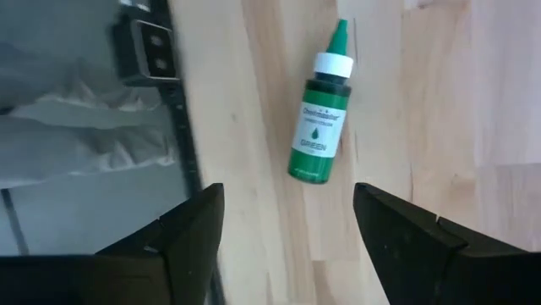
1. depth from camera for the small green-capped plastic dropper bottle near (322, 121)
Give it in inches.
About 7.7 in from the camera.
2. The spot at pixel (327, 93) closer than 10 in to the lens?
yep
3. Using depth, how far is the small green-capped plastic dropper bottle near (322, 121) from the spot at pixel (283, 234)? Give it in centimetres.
12.0 cm
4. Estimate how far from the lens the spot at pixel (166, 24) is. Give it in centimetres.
Approximately 23.1 cm.
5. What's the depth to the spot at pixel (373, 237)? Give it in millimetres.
Maybe 92 mm.
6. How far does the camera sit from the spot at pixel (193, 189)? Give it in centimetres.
27.3 cm, roughly.
